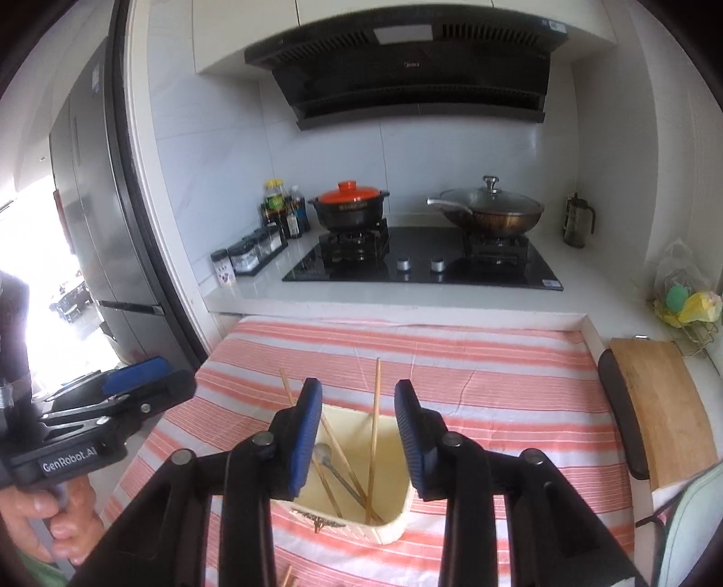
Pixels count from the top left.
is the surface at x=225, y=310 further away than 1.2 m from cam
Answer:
No
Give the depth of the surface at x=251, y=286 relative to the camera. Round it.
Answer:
0.77 m
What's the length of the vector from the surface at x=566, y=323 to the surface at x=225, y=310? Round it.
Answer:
0.90 m
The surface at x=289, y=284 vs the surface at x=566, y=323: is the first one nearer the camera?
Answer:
No
